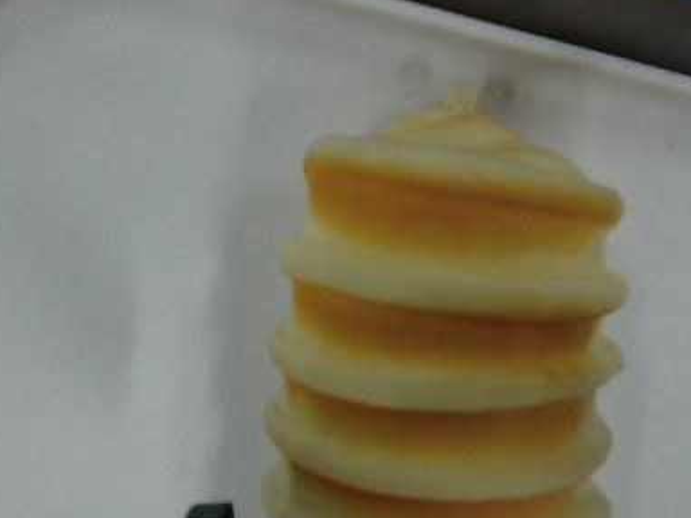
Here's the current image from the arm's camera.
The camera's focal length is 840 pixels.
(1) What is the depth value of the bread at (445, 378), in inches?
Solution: 5.3 inches.
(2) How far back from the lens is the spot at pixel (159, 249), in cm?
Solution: 18.0 centimetres.
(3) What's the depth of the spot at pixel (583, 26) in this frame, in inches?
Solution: 6.4 inches.
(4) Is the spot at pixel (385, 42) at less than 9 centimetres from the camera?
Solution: Nope.
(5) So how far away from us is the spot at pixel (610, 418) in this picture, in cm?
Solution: 18.2 centimetres.
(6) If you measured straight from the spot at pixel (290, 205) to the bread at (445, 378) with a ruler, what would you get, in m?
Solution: 0.058 metres.
